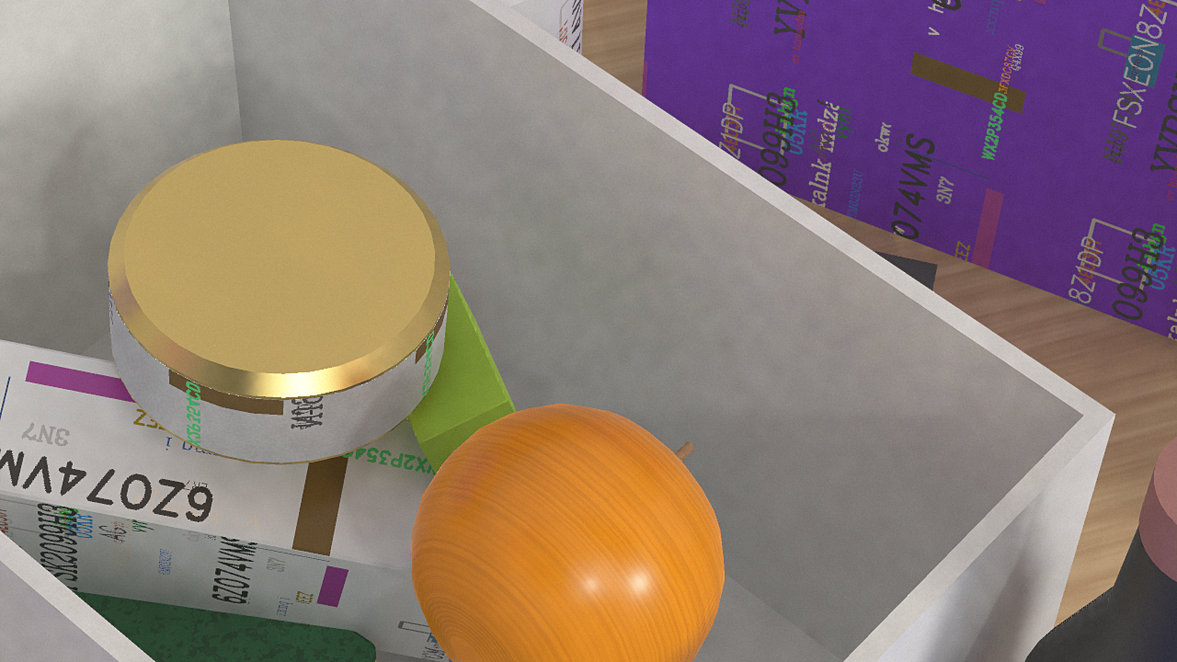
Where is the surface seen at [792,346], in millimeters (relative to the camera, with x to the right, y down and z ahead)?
(52, 4, 739)

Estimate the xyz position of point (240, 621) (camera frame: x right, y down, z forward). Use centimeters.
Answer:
(-9.5, 8.0, 79.5)

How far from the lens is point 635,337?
79.2cm

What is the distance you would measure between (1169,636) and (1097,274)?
0.986 ft

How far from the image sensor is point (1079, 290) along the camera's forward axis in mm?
901

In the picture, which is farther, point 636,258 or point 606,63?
point 606,63

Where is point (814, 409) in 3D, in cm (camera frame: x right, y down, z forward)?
(5.8, 2.0, 75.0)

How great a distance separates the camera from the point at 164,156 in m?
0.86

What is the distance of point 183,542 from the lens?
740 mm

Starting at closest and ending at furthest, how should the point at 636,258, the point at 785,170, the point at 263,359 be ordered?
the point at 263,359 < the point at 636,258 < the point at 785,170

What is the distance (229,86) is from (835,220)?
0.20m

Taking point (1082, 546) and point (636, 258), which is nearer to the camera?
point (636, 258)

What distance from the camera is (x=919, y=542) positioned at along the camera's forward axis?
0.75 metres

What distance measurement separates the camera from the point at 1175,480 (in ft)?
1.92

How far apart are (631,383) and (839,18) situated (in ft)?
0.44

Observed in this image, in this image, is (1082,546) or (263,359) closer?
(263,359)

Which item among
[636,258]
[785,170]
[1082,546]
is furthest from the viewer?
[785,170]

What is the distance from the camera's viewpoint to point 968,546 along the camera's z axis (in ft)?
2.12

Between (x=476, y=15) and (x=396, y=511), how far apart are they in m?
0.13

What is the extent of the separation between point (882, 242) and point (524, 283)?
0.15 metres

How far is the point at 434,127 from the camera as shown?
2.617 feet

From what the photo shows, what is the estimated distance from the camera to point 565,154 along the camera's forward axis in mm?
759

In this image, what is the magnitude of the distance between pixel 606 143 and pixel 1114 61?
0.552 feet
